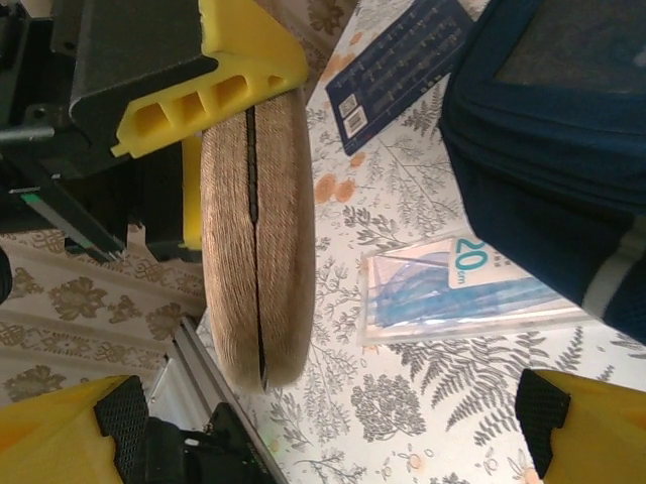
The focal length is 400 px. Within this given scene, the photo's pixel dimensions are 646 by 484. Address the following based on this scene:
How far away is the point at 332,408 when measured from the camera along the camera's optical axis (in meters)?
0.353

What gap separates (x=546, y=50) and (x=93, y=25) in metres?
0.196

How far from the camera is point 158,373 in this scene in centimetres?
64.0

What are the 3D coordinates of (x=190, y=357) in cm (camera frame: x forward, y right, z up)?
(58.4, -20.2, -17.2)

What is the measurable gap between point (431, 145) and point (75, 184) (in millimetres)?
321

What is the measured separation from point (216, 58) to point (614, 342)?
9.77 inches

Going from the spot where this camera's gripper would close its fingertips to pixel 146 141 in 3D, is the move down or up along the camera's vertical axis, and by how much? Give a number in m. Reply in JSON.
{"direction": "up", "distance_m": 0.064}

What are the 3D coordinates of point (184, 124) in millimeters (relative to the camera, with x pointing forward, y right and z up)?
(115, -41, 34)

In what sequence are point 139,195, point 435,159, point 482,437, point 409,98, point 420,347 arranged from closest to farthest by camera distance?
point 139,195 < point 482,437 < point 420,347 < point 435,159 < point 409,98

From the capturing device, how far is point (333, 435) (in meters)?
0.342

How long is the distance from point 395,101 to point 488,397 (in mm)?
310

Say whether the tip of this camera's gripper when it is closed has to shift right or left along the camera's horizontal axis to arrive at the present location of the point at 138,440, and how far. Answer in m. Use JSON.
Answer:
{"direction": "left", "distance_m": 0.045}

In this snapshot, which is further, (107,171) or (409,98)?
(409,98)

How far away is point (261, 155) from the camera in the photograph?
11.6cm

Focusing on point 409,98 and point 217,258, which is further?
point 409,98

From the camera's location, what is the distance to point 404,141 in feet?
1.338

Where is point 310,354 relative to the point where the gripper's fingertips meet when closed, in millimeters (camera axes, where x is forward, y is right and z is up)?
(306, -17, -79)

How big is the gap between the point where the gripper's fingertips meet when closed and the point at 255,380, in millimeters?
27

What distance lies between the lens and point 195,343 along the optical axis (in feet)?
1.932

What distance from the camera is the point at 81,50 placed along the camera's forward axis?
0.099 meters

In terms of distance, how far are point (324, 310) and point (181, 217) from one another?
25.5 centimetres

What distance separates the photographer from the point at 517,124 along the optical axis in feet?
0.616

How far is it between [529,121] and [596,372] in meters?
0.148

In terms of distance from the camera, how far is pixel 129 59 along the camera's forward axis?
0.098 meters

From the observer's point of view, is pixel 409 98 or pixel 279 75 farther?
pixel 409 98

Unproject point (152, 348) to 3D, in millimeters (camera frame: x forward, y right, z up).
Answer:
(641, -283, -174)

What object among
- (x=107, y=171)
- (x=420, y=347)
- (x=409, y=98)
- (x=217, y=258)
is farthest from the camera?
(x=409, y=98)
